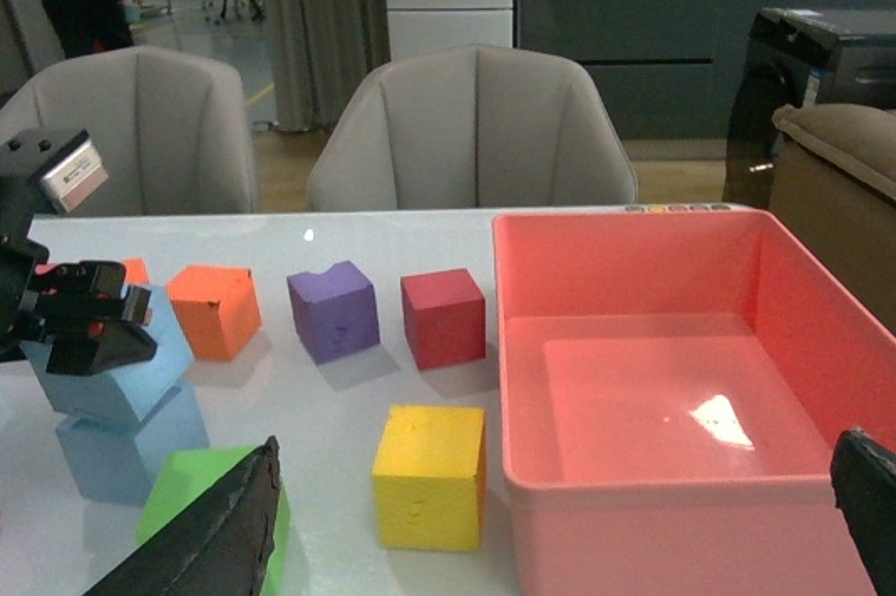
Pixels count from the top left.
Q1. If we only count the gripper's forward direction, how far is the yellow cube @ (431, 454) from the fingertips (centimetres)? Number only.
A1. 21.6

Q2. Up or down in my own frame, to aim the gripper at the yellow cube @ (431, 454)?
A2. down

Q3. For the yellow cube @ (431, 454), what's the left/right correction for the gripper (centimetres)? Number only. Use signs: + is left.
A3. 3.5

